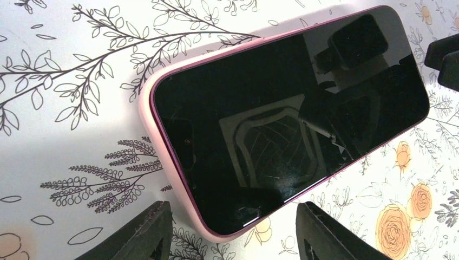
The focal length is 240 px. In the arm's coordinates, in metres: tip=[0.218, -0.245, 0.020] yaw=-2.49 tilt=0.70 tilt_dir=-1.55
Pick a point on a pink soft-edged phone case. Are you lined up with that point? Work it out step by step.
Pink soft-edged phone case: pixel (149, 113)
Going straight down, the gripper lands at: (234, 214)
Offset right in the image ~ -0.034 m
Offset up in the image ~ 0.040 m
Image right, in the arm's axes = (cos(yaw), sin(yaw)) = (cos(-2.49), sin(-2.49)) = (-0.795, -0.606)
Image up, in the arm's axes = (-sin(yaw), cos(yaw)) = (0.606, -0.795)
Move = offset right * image right + offset up * image up = -0.034 * (-0.795, -0.606) + 0.040 * (0.606, -0.795) = (0.051, -0.011) m
Goal = tip + move = (0.218, -0.245) + (0.051, -0.011) = (0.269, -0.256) m
Length of the move = sqrt(0.051**2 + (-0.011)**2) = 0.052 m
Lined up (within 0.02 m)? 0.052 >= 0.02, so no
